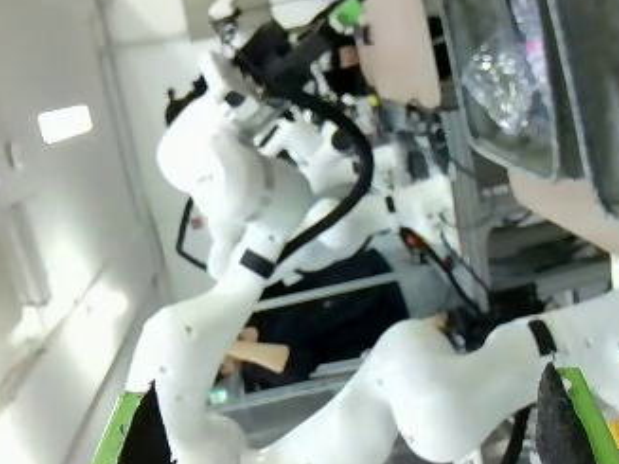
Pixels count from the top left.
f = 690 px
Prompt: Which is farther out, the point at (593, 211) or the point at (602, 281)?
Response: The point at (602, 281).

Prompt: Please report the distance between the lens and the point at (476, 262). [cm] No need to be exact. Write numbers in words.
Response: One hundred eighty-seven centimetres.

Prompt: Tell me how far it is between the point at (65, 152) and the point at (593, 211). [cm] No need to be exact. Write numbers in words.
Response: Four hundred centimetres.

